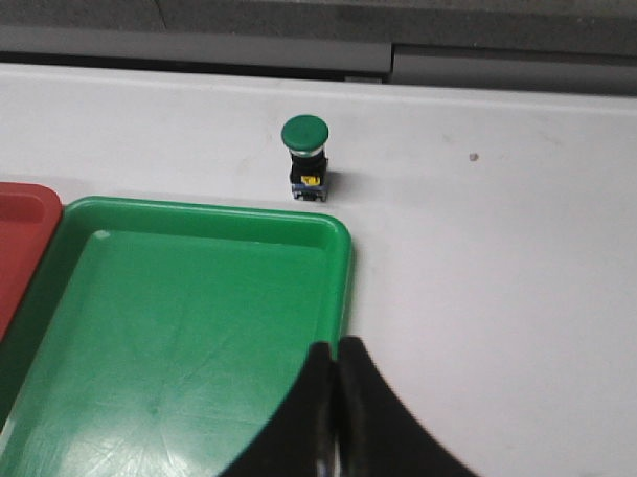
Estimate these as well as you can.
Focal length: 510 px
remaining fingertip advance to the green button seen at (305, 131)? 314 millimetres
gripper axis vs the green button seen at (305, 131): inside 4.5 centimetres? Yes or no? yes
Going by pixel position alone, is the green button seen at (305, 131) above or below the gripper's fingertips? above
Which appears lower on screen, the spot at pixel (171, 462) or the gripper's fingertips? the spot at pixel (171, 462)
